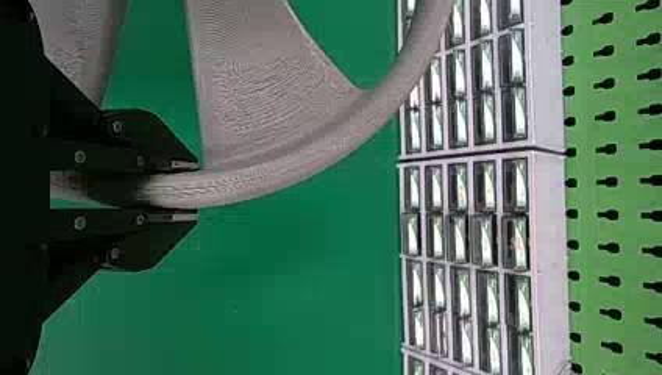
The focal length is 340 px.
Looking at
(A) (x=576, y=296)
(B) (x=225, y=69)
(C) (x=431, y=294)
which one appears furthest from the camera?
(C) (x=431, y=294)

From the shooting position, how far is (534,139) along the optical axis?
0.454m

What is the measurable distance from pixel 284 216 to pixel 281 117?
34.1 cm

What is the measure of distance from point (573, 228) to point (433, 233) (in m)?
0.193

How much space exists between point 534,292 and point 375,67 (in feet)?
1.377

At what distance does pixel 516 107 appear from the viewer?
45.9 cm

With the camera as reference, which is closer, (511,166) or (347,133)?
(347,133)

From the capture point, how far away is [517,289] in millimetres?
457

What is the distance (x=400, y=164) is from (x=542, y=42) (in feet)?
0.900

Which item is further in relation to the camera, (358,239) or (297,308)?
(358,239)

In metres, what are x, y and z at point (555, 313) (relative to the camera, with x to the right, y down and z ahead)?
(0.312, 0.172, 0.468)

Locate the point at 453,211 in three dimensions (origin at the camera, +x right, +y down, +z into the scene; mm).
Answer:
(189, 33, 525)

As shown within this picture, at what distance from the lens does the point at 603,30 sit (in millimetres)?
452

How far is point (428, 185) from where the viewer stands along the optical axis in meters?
0.558

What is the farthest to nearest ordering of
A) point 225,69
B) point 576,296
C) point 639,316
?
point 576,296, point 639,316, point 225,69

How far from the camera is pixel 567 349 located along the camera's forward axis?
1.537 feet

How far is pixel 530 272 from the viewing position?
1.476 ft

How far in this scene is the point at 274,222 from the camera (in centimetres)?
47.1

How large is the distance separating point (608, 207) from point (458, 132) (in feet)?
0.719

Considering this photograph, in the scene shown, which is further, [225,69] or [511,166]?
[511,166]

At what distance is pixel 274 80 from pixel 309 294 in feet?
1.298

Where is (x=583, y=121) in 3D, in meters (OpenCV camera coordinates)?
(0.349, -0.097, 0.465)

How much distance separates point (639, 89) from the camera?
0.422m
